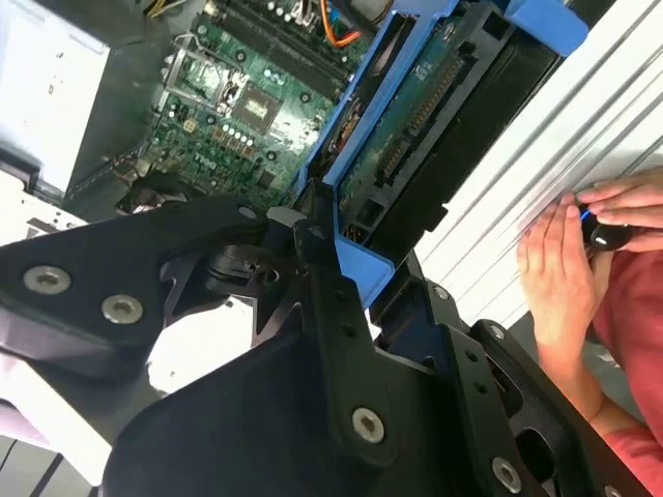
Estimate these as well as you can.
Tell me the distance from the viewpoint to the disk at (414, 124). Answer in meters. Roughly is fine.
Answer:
0.12
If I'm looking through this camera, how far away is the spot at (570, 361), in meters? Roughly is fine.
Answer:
0.56
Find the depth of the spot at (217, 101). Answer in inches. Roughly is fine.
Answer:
17
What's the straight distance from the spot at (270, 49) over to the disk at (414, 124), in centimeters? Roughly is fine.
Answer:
33
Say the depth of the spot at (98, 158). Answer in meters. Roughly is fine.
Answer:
0.37
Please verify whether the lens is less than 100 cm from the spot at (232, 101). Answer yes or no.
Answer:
Yes
